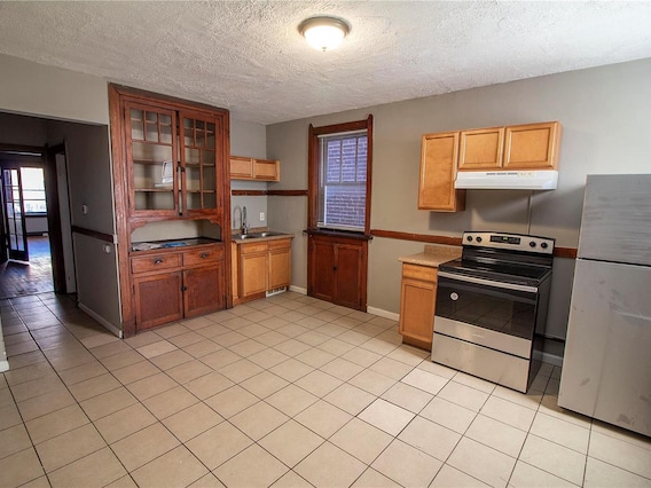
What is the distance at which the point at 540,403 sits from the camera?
100 inches

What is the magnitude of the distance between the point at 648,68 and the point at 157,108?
13.8 ft

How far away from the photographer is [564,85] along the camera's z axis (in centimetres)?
289

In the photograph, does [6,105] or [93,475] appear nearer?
[93,475]

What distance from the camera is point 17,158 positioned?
22.1 feet

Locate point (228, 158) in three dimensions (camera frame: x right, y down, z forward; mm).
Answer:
(-1186, -1042, 4238)

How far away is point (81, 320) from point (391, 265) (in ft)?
11.8

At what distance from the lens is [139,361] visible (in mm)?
3017

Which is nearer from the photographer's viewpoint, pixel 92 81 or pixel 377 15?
pixel 377 15

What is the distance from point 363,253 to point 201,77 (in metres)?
2.56

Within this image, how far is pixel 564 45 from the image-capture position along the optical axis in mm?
2382

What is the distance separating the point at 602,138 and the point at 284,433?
319cm

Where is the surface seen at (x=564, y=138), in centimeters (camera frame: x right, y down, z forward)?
(196, -87, 290)

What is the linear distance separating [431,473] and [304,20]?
266 cm

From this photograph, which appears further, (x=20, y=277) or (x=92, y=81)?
(x=20, y=277)

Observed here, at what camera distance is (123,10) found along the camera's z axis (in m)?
1.97

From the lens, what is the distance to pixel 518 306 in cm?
262

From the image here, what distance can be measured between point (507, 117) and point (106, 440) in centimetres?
391

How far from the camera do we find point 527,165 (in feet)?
9.11

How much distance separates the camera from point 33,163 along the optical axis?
6347mm

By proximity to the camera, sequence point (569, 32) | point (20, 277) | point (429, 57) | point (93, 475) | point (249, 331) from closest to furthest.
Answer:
point (93, 475) → point (569, 32) → point (429, 57) → point (249, 331) → point (20, 277)

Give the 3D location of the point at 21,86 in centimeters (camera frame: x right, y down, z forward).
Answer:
(-239, -123, 269)

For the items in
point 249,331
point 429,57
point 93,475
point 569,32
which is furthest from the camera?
point 249,331
